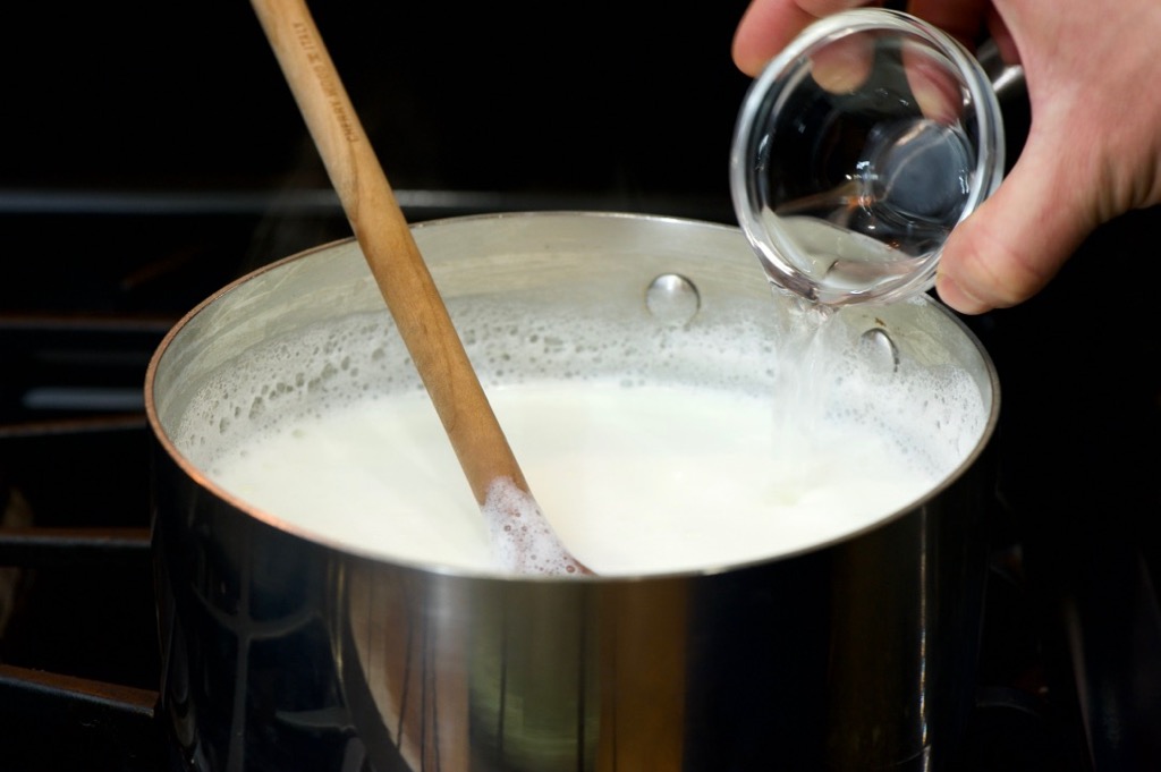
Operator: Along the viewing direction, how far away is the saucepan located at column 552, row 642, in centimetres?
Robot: Close to 36.3 cm.
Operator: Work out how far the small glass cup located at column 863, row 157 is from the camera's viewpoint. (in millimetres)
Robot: The small glass cup located at column 863, row 157 sits about 504 mm away.
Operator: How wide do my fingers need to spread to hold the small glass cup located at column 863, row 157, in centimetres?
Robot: Best guess: 6.2 cm.
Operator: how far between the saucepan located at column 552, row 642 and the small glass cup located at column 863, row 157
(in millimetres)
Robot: Best guess: 190 mm.
